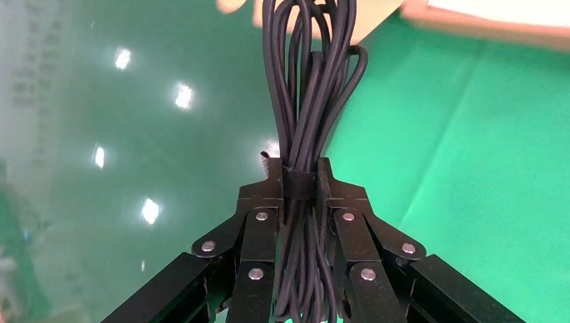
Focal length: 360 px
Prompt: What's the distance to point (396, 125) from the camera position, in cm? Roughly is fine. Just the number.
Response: 34

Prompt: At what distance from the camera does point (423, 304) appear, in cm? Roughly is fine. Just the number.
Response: 10

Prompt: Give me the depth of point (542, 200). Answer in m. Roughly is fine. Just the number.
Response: 0.31

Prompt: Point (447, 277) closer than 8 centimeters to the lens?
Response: No.

